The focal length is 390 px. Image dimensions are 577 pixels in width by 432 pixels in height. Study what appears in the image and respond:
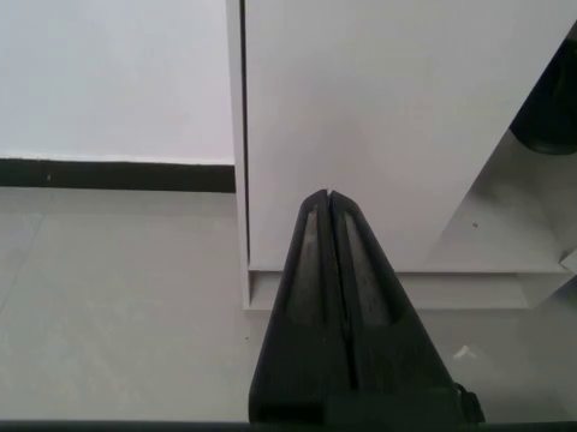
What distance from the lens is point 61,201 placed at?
79.8 cm

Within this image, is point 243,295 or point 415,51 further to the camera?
point 243,295

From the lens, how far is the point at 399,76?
34.8 centimetres

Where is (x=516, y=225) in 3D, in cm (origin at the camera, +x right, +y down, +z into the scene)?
(39.8, 1.6, 67.5)

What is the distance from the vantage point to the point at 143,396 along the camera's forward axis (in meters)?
0.597

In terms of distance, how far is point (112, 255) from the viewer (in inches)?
29.06

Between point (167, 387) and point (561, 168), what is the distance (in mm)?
750

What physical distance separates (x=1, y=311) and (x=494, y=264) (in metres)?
0.825

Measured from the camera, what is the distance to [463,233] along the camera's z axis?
657 mm

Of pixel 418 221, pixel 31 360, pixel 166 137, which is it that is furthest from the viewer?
pixel 166 137

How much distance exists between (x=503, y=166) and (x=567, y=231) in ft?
0.560

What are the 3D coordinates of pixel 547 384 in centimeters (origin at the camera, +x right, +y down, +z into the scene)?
(45.6, 29.8, 66.9)

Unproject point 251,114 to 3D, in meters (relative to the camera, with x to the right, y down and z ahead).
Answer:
(-0.036, -0.096, 0.371)

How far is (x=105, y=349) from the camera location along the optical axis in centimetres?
63.6

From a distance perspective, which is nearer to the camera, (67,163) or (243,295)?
(243,295)

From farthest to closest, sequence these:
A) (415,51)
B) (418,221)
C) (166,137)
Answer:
(166,137), (418,221), (415,51)

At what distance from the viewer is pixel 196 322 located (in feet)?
2.220

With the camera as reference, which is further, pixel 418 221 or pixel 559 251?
pixel 559 251

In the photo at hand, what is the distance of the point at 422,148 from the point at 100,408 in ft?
1.910

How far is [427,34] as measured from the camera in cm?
32.1

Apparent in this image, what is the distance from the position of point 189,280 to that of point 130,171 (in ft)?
0.838

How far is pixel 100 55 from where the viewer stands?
62.5cm

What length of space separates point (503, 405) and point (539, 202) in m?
0.365
